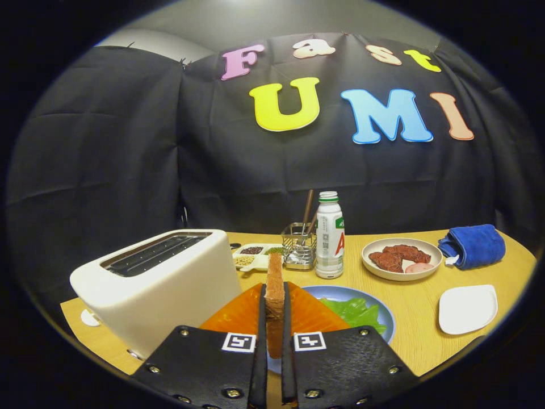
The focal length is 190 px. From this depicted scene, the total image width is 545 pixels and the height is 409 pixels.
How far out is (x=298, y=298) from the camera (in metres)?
0.109

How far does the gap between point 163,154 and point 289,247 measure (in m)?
0.811

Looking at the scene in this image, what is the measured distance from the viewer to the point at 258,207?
75.8 cm

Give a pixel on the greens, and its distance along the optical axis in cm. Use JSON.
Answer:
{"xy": [355, 312], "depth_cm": 20.6}

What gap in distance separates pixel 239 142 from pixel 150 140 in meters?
0.461

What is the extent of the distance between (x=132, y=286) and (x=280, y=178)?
655 mm

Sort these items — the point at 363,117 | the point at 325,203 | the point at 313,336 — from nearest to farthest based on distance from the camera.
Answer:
1. the point at 313,336
2. the point at 325,203
3. the point at 363,117

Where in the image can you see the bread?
[274,295]

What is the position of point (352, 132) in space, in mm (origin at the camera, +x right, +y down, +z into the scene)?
(295, -310, 599)

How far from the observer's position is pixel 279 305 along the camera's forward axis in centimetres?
10.3

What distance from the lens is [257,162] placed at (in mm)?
731

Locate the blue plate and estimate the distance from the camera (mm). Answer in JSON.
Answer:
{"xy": [386, 318], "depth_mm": 168}

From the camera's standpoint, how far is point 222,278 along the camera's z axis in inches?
8.28

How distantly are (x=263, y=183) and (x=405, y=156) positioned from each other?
57.1 centimetres

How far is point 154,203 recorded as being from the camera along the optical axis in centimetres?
77.3

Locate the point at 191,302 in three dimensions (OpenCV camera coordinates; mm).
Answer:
(-81, 109, 147)

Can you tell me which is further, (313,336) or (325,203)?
(325,203)

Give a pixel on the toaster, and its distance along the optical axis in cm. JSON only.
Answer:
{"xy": [159, 284], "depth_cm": 11.8}

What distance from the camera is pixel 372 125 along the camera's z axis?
1.858ft

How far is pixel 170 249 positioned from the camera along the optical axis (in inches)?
7.56

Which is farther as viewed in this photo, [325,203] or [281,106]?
[281,106]
